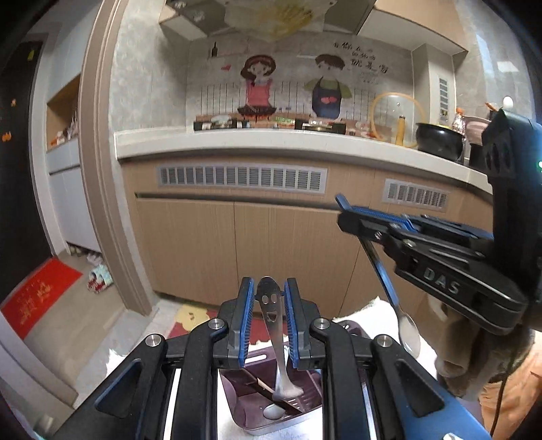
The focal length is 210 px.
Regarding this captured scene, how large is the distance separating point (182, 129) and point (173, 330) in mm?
1134

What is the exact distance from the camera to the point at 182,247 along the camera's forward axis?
0.805 m

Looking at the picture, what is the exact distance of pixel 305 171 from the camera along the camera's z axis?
60.6 cm

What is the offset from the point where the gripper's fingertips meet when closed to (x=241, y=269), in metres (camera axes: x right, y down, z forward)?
(-0.112, 0.117, 0.674)

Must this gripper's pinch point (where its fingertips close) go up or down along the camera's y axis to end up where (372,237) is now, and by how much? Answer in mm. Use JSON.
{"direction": "up", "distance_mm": 30}

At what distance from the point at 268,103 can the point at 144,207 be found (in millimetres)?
846

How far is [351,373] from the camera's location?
0.171 feet

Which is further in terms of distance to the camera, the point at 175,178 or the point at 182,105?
the point at 182,105

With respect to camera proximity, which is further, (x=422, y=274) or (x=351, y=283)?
(x=351, y=283)

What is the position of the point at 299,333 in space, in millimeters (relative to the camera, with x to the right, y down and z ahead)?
(12, 42, 77)

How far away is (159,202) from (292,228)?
0.517 m

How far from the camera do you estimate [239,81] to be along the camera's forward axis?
0.971m

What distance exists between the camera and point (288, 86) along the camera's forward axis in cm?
95.2

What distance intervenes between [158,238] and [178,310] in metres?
0.436

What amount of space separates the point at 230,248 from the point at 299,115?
2.657ft

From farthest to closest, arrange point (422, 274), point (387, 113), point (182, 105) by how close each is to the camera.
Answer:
point (182, 105) → point (387, 113) → point (422, 274)

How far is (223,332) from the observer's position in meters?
0.078

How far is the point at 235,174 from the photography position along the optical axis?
641 mm

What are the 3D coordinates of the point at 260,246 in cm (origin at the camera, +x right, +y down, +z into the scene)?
(-3.5, 5.9, 74.5)

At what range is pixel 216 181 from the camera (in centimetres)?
66.0

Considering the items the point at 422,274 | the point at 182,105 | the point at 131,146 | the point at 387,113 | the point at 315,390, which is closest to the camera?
the point at 422,274

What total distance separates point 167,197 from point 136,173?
18.0cm

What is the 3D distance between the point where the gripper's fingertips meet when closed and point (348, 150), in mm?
529

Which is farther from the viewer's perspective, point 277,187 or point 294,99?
point 294,99

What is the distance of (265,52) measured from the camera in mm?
869

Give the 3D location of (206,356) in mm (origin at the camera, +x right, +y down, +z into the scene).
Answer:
(-23, 44, 62)

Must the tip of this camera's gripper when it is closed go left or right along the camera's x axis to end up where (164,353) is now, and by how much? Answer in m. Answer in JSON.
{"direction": "left", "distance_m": 0.040}
